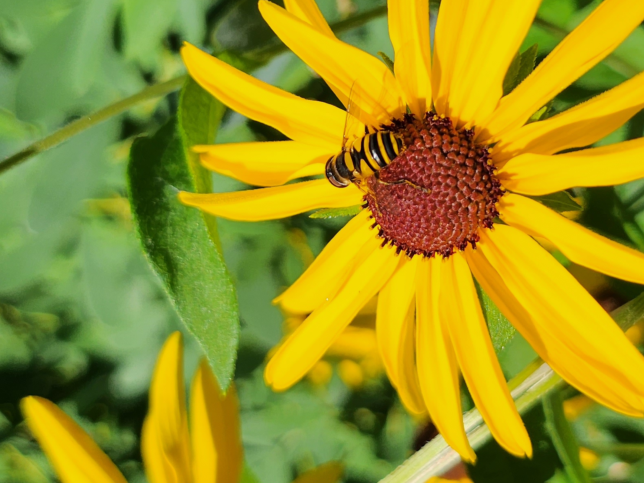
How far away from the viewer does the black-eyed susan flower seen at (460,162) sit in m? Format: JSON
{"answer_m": 0.15}

